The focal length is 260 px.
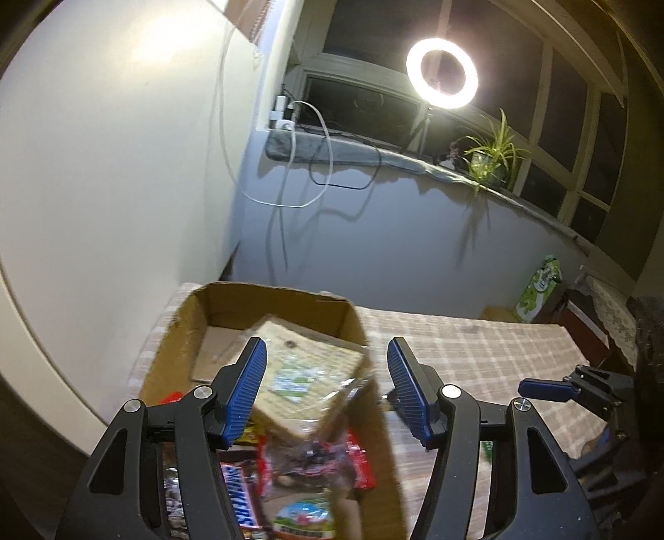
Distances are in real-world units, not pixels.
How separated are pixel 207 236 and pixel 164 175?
0.657 ft

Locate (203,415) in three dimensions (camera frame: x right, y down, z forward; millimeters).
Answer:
(-38, 43, 64)

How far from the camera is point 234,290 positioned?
252 mm

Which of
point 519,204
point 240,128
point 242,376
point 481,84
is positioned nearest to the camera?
point 242,376

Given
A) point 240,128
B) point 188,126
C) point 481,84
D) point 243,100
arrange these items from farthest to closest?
point 481,84 > point 240,128 > point 243,100 > point 188,126

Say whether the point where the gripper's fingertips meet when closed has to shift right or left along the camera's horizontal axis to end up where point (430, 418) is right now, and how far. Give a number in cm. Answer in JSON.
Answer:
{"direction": "right", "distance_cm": 3.1}

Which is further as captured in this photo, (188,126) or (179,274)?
(179,274)

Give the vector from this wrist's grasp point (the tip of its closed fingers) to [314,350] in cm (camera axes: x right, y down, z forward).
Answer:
(-1.0, 2.3, 6.3)

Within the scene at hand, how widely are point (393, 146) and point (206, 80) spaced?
124.0cm

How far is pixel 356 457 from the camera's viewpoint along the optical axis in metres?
0.156

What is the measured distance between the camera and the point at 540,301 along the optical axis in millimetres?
758

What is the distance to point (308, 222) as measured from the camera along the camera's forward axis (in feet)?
2.282

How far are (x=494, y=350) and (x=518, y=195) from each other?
1.655 meters

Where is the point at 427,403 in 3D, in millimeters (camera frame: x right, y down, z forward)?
(32, 40, 69)

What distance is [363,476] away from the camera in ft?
0.465

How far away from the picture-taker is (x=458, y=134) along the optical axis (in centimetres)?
117.9

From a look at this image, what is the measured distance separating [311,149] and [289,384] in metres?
0.564

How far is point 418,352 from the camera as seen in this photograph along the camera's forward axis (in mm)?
305

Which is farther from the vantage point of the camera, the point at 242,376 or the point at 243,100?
the point at 243,100

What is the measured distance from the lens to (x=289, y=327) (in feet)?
0.719

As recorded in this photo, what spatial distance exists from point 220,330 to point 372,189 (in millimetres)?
539

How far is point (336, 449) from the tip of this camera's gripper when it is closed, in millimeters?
95

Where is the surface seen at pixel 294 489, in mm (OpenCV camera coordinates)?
(-24, 155, 138)

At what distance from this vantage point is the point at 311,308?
269mm

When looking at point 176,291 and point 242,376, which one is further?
point 176,291

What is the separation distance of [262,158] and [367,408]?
1.990ft

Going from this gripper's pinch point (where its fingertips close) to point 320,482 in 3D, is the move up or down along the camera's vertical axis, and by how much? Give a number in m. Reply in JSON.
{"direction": "down", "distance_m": 0.114}
